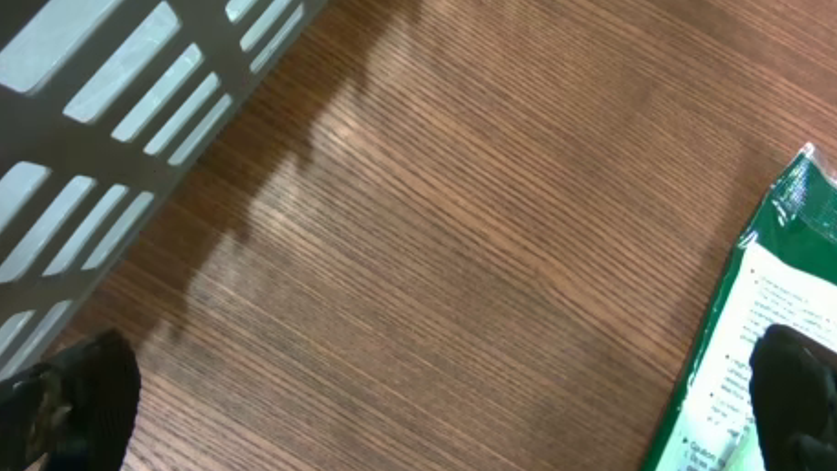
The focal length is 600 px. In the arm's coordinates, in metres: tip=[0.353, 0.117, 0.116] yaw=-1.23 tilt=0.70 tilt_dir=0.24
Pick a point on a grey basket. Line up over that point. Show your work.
Grey basket: at (77, 65)
Spot straight below the gripper: (414, 325)
Error right in the picture: about -0.059 m
Error up in the picture: about 0.045 m
Picture right, in the arm's axes = (cos(yaw), sin(yaw)) = (cos(-1.23), sin(-1.23)) = (0.334, -0.942)
Picture up, in the arm's axes = (-sin(yaw), cos(yaw)) = (0.942, 0.334)
Move = error right * picture right + error up * picture up = -0.059 * (0.334, -0.942) + 0.045 * (0.942, 0.334) = (0.023, 0.071) m
Target = tip + move = (0.353, 0.117) + (0.023, 0.071) = (0.376, 0.188) m
Distance to move = sqrt(0.023^2 + 0.071^2) = 0.075 m
Lined up before the move (within 0.02 m)? 0.075 >= 0.02, so no
